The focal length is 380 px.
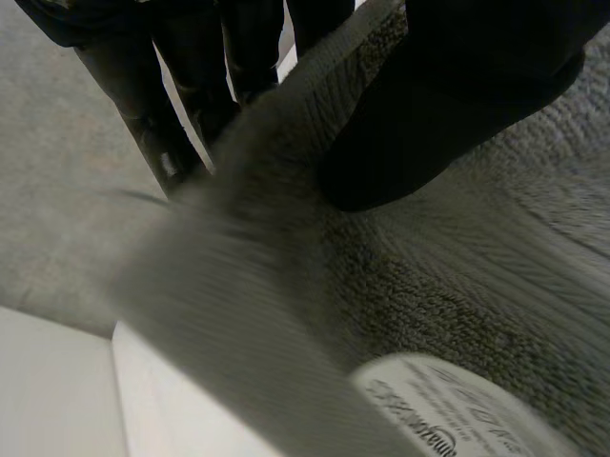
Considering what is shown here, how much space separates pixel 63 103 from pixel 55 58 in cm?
5.8

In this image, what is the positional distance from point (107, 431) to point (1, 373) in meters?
0.135

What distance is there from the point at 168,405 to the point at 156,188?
1.143 ft

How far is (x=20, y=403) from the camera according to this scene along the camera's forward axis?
394 millimetres

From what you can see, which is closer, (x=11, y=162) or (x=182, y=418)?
(x=182, y=418)

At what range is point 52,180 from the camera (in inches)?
21.28

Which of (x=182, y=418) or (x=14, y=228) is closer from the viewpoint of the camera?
(x=182, y=418)

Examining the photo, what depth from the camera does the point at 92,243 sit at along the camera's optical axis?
588 mm

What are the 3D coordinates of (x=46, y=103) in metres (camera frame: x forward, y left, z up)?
(0.513, 0.360, 0.178)

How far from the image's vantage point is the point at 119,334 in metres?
0.589

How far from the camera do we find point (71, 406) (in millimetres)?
429

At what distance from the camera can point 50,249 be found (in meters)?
0.561

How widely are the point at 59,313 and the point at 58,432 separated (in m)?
0.255

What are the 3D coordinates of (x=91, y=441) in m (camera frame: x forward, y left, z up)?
(0.398, 0.230, -0.226)

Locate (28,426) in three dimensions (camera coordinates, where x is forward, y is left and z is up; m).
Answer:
(0.372, 0.279, -0.195)

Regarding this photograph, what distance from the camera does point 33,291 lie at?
56.4 cm

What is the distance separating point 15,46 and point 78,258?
302mm

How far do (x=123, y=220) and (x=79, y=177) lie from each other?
89 mm

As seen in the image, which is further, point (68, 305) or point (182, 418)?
point (68, 305)

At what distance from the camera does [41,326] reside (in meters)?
0.547

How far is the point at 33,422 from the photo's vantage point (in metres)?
0.381
